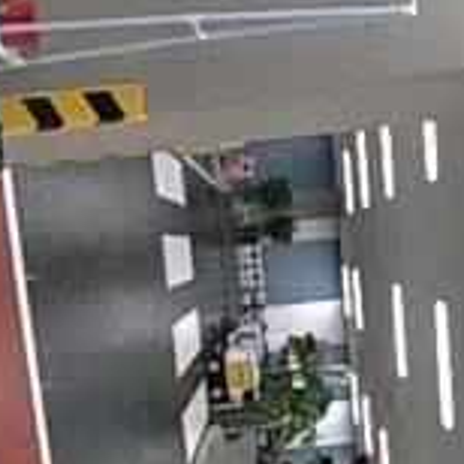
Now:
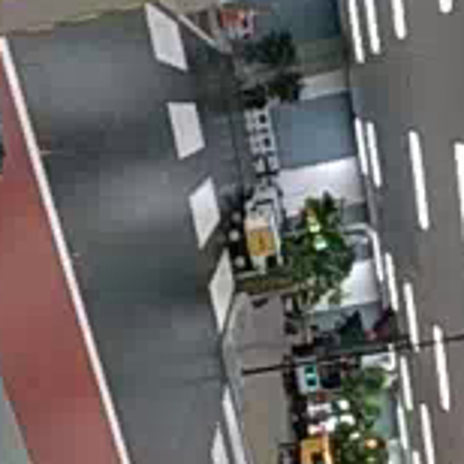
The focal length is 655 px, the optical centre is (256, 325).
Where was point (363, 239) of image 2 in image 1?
[341, 380]
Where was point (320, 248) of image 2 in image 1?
[298, 387]
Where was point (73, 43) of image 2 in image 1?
[77, 176]
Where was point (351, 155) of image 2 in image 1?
[336, 297]
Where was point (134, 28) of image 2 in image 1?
[138, 166]
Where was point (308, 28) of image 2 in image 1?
[305, 177]
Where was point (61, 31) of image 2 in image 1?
[66, 167]
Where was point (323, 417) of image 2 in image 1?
out of view
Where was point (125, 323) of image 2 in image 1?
[88, 453]
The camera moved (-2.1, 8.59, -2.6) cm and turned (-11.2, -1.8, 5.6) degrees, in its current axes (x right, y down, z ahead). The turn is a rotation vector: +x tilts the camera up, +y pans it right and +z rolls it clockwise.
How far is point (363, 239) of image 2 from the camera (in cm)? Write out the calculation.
Same point in image 1: (341, 380)
Lens distortion: small
With the camera's turn undone = (341, 380) rotated by (11.2, 1.8, -5.6) degrees = (361, 242)
Disparity in y = 242 - 239 = 3 px, too small to triangulate
Depth ≈ 1119.9 cm
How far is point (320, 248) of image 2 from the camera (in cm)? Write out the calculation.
Same point in image 1: (298, 387)
Lens distortion: small
With the camera's turn undone = (298, 387) rotated by (11.2, 1.8, -5.6) degrees = (318, 253)
Disparity in y = 253 - 248 = 5 px, too small to triangulate
Depth ≈ 942.3 cm
